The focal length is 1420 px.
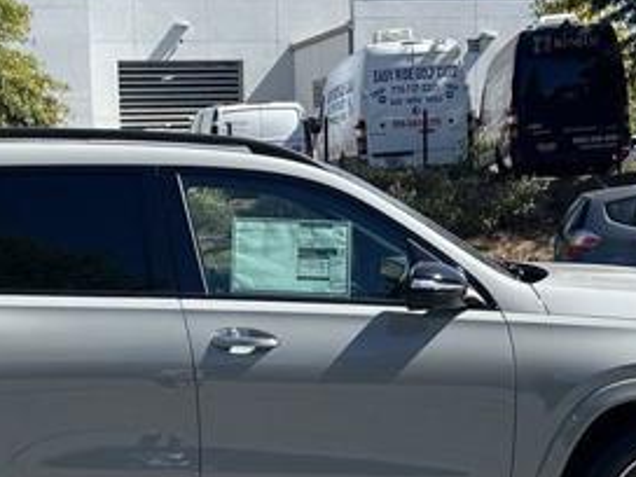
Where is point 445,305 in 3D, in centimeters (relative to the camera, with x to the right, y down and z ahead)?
(43, 23, 492)

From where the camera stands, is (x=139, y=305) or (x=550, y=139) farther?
(x=550, y=139)

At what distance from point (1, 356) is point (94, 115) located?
123ft

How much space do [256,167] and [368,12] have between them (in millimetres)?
36207

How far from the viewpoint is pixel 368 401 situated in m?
4.86

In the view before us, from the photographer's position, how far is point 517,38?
22978mm

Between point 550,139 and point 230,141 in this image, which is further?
point 550,139

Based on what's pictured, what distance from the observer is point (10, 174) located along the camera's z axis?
196 inches

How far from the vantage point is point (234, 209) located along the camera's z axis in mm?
5057

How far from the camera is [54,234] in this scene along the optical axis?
4954 mm

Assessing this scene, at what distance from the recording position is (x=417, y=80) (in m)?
24.7

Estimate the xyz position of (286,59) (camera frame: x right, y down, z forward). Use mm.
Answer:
(-1016, -5568, 45144)

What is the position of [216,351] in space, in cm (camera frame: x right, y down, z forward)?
(-34, 38, 481)

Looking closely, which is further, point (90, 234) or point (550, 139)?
point (550, 139)

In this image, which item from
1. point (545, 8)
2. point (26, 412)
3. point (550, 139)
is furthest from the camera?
point (545, 8)

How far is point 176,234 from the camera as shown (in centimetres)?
500

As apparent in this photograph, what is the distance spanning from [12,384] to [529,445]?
1.78m

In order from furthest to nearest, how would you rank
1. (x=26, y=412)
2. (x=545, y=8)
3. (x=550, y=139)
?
(x=545, y=8)
(x=550, y=139)
(x=26, y=412)

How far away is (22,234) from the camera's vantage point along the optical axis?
4.95 m

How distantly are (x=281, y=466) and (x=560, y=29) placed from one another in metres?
18.7

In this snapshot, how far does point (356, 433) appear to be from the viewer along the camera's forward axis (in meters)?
4.87

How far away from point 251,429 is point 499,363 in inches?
34.5

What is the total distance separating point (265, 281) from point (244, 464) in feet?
2.11
